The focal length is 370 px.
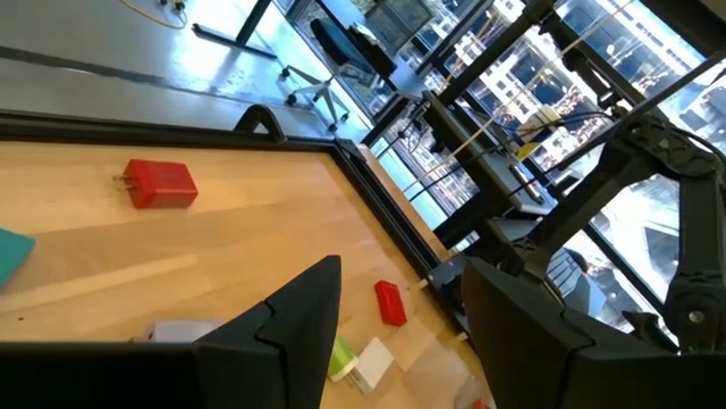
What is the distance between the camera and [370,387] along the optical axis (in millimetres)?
397

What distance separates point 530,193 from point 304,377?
3.696 ft

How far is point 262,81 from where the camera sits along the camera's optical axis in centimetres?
274.8

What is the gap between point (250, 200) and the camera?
1.577 ft

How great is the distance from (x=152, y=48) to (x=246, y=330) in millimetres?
2514

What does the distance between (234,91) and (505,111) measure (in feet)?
7.706

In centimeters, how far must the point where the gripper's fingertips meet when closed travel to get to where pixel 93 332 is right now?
27.7

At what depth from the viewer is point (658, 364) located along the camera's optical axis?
0.138 feet

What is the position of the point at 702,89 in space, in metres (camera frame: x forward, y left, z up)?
(2.597, -2.402, 0.849)

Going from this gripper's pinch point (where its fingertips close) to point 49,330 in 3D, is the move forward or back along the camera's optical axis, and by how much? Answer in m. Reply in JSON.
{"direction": "forward", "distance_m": 0.144}

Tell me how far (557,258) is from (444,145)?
46.2 centimetres

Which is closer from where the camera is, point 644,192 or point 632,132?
point 632,132

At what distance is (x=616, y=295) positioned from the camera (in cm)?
302.7

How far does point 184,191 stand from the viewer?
38.4 centimetres

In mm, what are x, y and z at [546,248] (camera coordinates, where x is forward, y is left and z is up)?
(550, -271, -60)

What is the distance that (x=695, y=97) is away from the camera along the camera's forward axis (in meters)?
2.619

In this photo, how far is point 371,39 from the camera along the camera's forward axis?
1.984m

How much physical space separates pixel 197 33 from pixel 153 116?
115.3 centimetres

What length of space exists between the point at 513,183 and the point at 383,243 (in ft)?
1.800

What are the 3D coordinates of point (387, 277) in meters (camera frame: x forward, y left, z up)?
(0.583, -0.033, -0.110)

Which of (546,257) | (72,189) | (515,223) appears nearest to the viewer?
(72,189)

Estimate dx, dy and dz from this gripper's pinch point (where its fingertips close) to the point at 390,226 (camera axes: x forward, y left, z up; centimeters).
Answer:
(57.1, -3.5, -1.5)

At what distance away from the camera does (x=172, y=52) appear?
85.44 inches

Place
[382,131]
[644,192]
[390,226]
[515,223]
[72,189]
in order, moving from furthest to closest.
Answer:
[644,192] → [382,131] → [515,223] → [390,226] → [72,189]

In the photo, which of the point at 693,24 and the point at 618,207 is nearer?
the point at 693,24

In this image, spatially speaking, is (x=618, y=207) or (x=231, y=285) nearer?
(x=231, y=285)

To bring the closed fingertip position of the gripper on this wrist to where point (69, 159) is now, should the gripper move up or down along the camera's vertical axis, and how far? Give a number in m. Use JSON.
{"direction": "up", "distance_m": 0.065}
